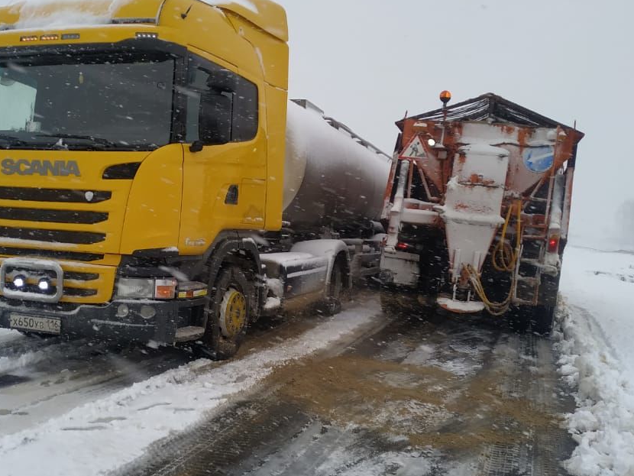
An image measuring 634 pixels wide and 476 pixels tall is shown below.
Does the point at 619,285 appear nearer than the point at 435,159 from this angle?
No

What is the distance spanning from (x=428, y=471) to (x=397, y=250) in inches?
213

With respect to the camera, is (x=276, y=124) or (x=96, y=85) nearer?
(x=96, y=85)

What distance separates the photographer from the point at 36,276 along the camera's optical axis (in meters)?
5.01

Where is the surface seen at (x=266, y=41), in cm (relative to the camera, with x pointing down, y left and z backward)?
(-235, 62, -714)

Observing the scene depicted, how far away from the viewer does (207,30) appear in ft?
19.0

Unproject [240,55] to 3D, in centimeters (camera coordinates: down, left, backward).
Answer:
(-197, 83, -640)

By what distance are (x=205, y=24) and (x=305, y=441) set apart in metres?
3.97

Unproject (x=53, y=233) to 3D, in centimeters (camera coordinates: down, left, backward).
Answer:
(-4, 229, -499)

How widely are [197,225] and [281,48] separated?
119 inches

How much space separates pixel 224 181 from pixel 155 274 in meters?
1.34

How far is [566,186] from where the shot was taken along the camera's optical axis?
29.7 feet

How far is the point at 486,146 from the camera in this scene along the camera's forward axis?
9.01 metres

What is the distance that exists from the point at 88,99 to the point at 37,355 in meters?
2.60

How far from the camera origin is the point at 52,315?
16.4ft

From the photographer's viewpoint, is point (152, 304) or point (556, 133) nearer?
point (152, 304)

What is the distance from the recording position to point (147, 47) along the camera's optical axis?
515 cm

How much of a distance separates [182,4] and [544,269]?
6.01 meters

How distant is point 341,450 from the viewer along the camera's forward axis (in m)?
4.26

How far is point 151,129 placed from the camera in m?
5.15

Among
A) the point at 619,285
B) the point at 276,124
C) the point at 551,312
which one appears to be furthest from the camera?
the point at 619,285

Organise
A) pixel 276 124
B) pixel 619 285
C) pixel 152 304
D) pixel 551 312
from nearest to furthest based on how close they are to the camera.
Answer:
pixel 152 304 < pixel 276 124 < pixel 551 312 < pixel 619 285

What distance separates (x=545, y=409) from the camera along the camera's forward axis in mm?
5650
